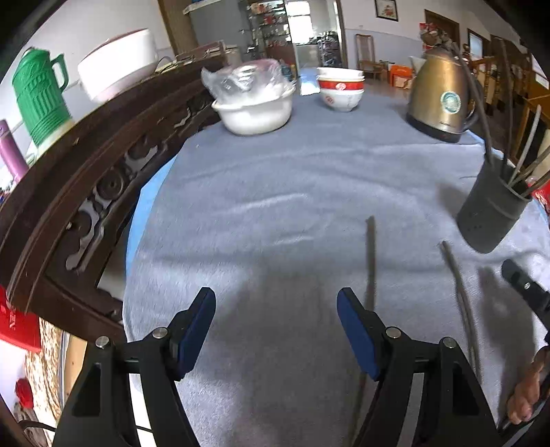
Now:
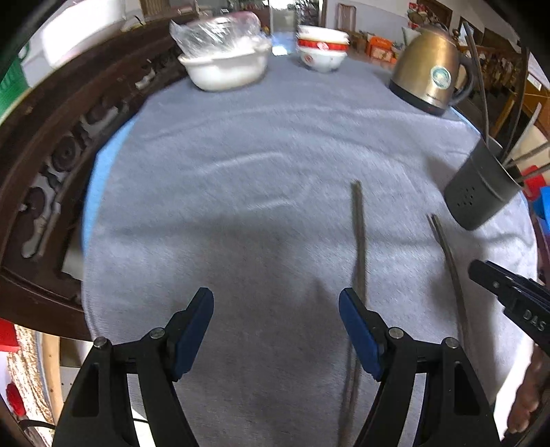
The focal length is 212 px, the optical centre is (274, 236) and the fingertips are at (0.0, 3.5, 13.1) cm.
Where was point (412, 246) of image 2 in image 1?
[422, 273]
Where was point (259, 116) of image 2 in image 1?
[285, 160]
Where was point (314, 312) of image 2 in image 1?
[326, 333]
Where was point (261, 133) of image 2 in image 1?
[286, 176]
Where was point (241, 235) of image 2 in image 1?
[266, 266]
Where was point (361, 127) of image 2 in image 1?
[377, 164]
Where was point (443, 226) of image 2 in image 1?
[454, 252]
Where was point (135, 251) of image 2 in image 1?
[174, 275]
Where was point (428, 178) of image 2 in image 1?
[440, 207]
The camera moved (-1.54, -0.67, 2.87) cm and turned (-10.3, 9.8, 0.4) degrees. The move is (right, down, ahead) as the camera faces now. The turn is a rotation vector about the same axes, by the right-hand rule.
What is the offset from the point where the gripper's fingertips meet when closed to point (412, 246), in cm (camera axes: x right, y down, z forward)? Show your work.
In image 1: (422, 273)
Lens distortion: too large to triangulate
Estimated depth ~ 17.3 cm
Right of the camera ~ 13.3 cm
Down from the camera ~ 1.0 cm
Offset = (right, down, depth) - fingertips = (13.3, 1.0, 17.3) - (0.0, 3.5, 13.1) = (13.3, -2.5, 4.2) cm
Between the fingers? no
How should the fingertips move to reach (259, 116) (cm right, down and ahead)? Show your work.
In image 1: (285, 160)
Lens distortion: too large to triangulate
Estimated depth ~ 26.7 cm
Right of the camera ~ -2.1 cm
Down from the camera ~ -17.1 cm
Offset = (right, down, depth) - fingertips = (-2.1, -17.1, 26.7) - (0.0, 3.5, 13.1) = (-2.1, -20.6, 13.6) cm
Between the fingers? no
